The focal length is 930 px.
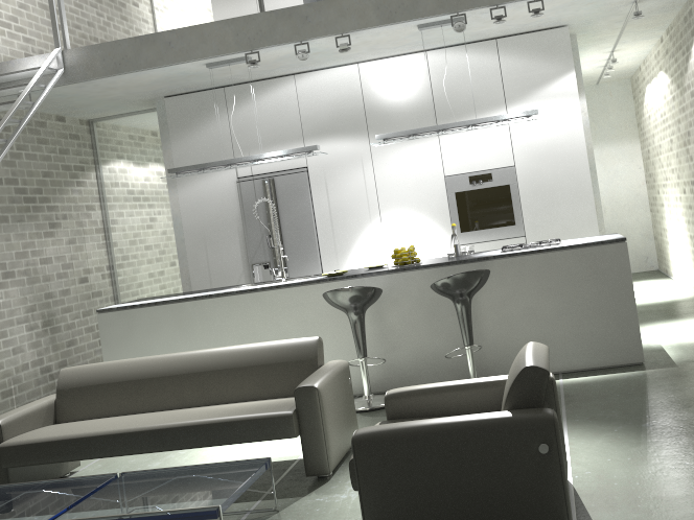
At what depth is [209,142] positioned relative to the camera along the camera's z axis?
9.65m

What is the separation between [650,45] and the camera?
35.9 feet

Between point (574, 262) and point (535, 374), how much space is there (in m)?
3.50

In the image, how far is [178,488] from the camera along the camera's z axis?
4491 mm

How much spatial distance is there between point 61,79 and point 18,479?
3.99 metres

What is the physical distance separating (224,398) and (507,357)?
8.00 ft

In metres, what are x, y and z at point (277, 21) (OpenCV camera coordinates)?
(-0.60, -2.05, 7.87)

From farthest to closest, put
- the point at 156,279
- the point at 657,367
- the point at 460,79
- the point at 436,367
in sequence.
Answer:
the point at 156,279
the point at 460,79
the point at 436,367
the point at 657,367

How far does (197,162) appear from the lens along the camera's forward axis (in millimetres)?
9689

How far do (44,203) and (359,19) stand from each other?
3893 millimetres

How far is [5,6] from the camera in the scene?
9.20 m

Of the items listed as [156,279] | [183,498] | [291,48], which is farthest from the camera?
[156,279]

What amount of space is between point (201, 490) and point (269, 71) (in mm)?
5571

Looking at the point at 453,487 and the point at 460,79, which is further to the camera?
the point at 460,79

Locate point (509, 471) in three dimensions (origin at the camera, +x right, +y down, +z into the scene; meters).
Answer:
(0.64, 0.83, 3.67)

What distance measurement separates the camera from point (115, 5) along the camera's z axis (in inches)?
460

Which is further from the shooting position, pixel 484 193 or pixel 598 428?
pixel 484 193

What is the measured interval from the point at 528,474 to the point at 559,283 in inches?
144

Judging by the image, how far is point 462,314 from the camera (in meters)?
6.80

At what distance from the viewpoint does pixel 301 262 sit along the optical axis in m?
9.48

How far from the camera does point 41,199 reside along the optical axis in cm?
942

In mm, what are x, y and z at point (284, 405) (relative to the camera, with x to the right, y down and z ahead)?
(-352, 826, 5335)

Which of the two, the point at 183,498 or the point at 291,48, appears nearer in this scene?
the point at 183,498
